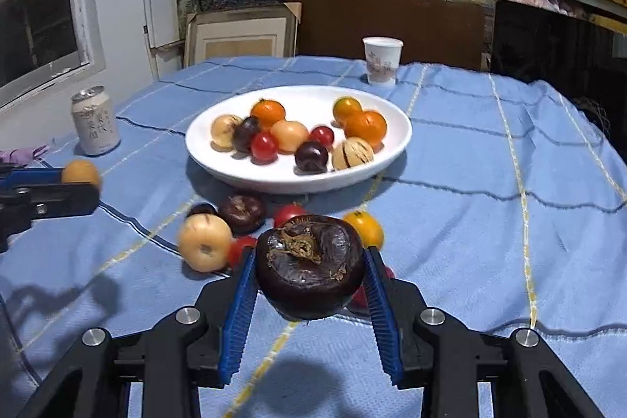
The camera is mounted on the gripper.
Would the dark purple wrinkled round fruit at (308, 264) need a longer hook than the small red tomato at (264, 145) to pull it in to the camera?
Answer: No
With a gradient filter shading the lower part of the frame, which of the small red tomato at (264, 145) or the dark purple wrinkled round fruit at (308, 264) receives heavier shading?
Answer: The dark purple wrinkled round fruit
